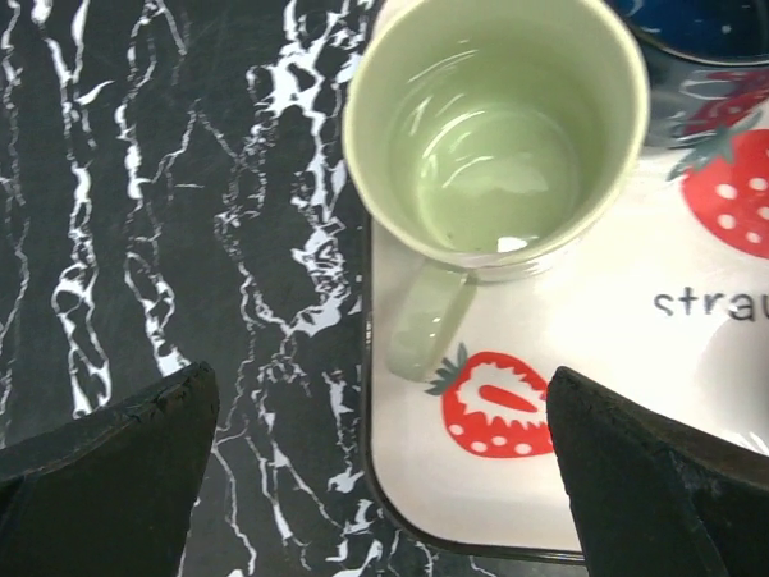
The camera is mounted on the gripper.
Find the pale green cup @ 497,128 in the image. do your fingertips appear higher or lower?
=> lower
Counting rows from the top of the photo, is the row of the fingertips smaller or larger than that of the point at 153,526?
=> smaller
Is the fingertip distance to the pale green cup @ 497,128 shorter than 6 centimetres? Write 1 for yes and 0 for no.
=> 0
